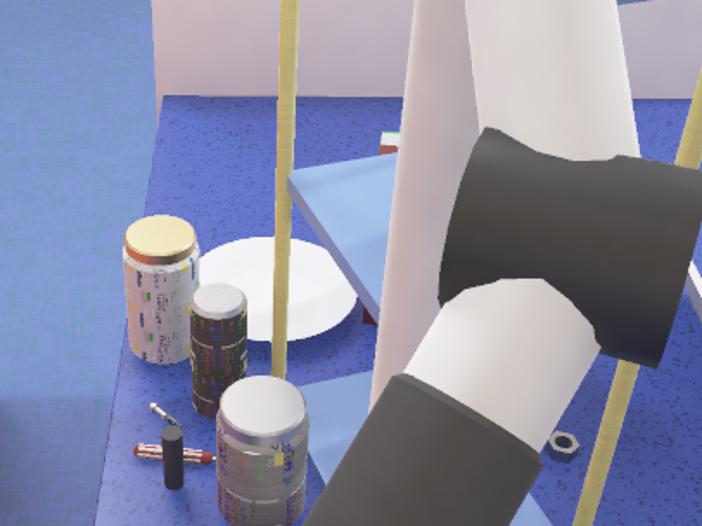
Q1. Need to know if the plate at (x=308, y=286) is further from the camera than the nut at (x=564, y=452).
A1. Yes

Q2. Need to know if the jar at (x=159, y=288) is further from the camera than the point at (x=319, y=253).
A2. No

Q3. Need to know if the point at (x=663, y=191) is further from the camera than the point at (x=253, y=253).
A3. No

